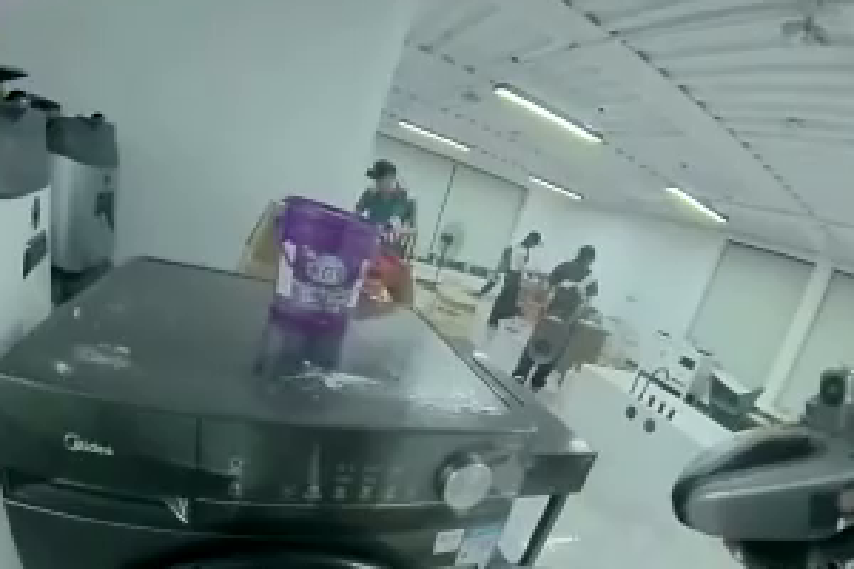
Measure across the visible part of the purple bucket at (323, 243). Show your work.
Physical size ≈ 13.2 cm
Edge pixels: (281, 254), (359, 280)
Size in pixels = √((359 − 281)² + (280 − 254)²) = 82 px
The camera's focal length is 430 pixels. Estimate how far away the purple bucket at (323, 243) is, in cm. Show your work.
Depth = focal length × physical size ÷ size in pixels = 430 × 13.2 ÷ 82 = 69.2 cm
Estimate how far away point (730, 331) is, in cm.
516.1
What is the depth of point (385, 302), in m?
0.98
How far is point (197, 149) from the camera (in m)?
1.37
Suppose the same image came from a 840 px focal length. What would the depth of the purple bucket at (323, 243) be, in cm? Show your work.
Depth = focal length × physical size ÷ size in pixels = 840 × 13.2 ÷ 82 = 135.2 cm
